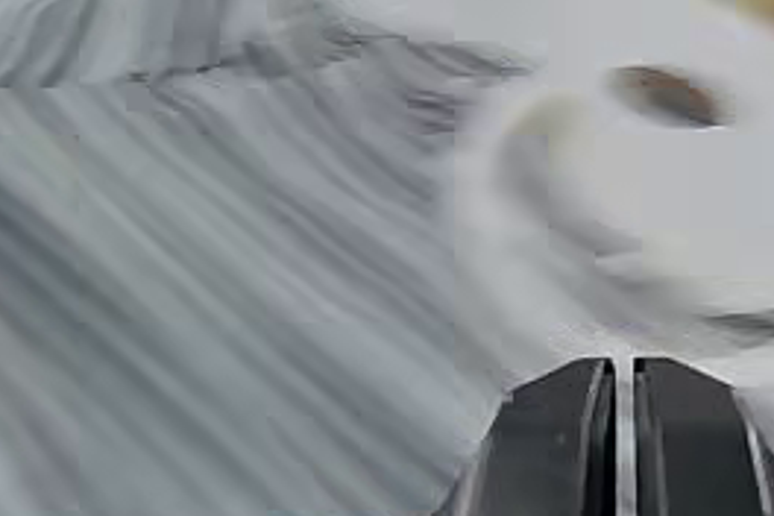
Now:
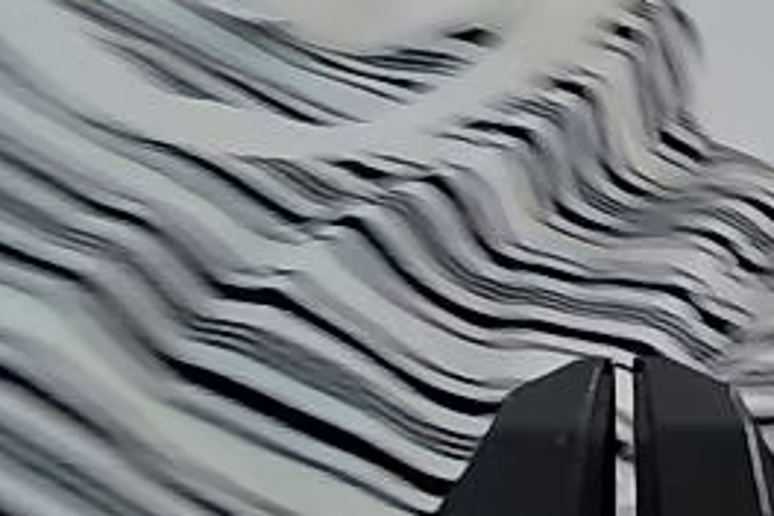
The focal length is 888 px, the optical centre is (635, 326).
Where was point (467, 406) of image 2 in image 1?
out of view
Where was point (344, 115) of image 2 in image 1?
hidden
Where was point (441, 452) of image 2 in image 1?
out of view
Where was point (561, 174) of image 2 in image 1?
out of view
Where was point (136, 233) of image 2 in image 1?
out of view
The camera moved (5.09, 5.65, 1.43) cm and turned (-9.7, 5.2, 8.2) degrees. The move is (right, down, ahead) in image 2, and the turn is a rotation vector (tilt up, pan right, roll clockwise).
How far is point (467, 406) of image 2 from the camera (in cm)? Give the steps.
Match in image 1: out of view, so can't triangulate
Depth by eye ≈ 16.3 cm
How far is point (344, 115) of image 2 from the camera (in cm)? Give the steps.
Match in image 1: hidden, so can't triangulate
Depth by eye ≈ 20.3 cm
